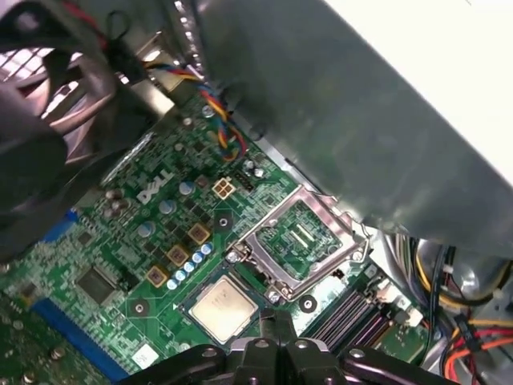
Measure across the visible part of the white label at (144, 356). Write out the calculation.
Actual span ≈ 1.3 cm
Edge pixels: (137, 364), (152, 350)
Apparent span = √((152 − 137)² + (364 − 350)²) = 21 px
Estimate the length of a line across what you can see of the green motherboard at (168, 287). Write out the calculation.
Actual span ≈ 16.0 cm
Edge pixels: (104, 351), (285, 173)
Apparent span = √((285 − 104)² + (351 − 173)²) = 254 px
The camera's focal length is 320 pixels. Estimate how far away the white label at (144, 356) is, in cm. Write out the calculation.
Distance from the camera = focal length × actual span / apparent span = 320 × 1.3 / 21 = 19.8 cm
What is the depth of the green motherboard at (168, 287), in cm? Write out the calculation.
Distance from the camera = focal length × actual span / apparent span = 320 × 16.0 / 254 = 20.2 cm
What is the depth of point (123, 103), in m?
0.127
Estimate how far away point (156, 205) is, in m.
0.199
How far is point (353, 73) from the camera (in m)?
0.075
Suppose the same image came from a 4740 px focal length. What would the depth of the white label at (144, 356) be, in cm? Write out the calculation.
Distance from the camera = focal length × actual span / apparent span = 4740 × 1.3 / 21 = 293.4 cm
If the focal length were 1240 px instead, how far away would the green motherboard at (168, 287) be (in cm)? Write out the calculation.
Distance from the camera = focal length × actual span / apparent span = 1240 × 16.0 / 254 = 78.1 cm
